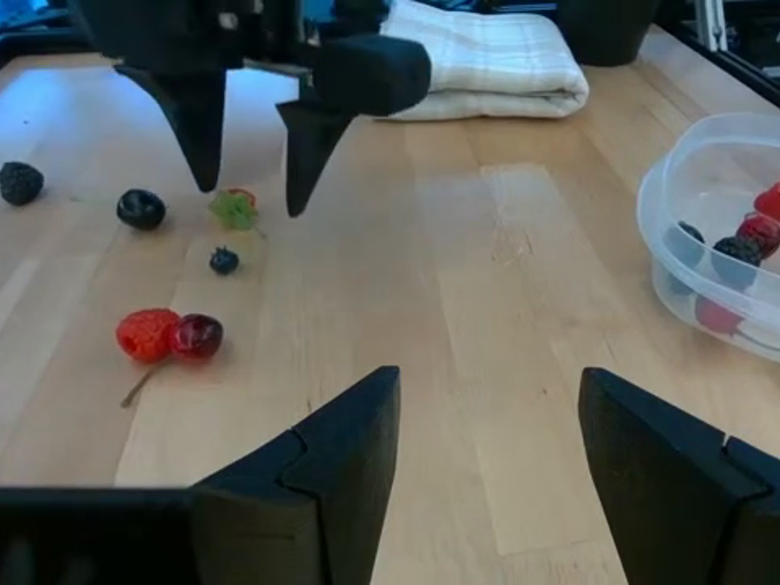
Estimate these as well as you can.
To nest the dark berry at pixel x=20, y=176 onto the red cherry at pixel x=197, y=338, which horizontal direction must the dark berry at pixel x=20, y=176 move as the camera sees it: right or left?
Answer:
right
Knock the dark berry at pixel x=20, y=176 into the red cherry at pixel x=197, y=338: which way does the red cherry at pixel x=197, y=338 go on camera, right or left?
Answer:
right
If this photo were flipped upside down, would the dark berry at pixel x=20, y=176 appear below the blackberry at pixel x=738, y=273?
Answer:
yes
